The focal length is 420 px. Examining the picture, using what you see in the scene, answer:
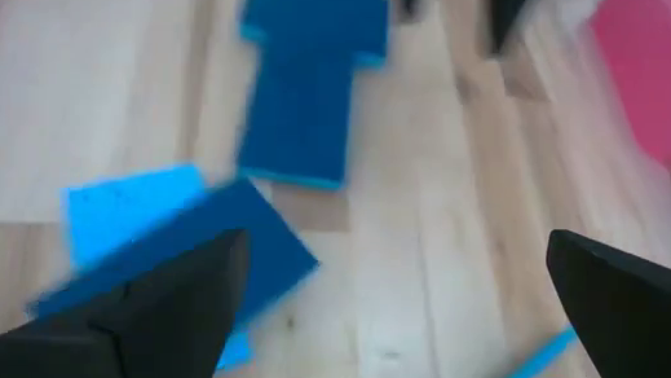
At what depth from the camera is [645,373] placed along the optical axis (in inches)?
2.91

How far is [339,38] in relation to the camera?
0.294 m

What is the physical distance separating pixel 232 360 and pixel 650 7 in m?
0.408

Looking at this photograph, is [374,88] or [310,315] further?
[374,88]

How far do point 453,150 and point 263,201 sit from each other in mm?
140

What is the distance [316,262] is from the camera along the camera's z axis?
21.0 cm

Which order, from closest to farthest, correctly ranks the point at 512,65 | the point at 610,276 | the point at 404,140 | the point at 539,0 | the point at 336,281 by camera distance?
1. the point at 610,276
2. the point at 336,281
3. the point at 404,140
4. the point at 512,65
5. the point at 539,0

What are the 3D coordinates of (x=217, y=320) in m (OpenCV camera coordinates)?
(-0.025, 0.028, 0.092)

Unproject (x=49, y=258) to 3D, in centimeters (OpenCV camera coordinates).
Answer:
(-14.1, 3.4, 21.5)

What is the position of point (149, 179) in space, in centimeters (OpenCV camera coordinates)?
(-9.8, -0.5, 22.7)

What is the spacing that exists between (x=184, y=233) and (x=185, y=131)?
0.251ft

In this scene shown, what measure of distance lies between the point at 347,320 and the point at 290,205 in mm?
74

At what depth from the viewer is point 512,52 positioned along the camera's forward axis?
1.112ft

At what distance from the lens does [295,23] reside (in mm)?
292

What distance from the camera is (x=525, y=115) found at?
0.312 m

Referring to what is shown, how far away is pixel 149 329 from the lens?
6.8 centimetres

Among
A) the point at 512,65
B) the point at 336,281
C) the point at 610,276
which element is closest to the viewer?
the point at 610,276

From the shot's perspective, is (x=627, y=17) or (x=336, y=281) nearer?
(x=336, y=281)

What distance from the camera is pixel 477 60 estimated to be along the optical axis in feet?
1.078

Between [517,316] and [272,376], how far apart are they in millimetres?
144

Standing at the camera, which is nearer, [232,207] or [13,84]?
[232,207]

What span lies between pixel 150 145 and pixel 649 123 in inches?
14.30

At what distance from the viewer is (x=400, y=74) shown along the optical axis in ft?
1.009
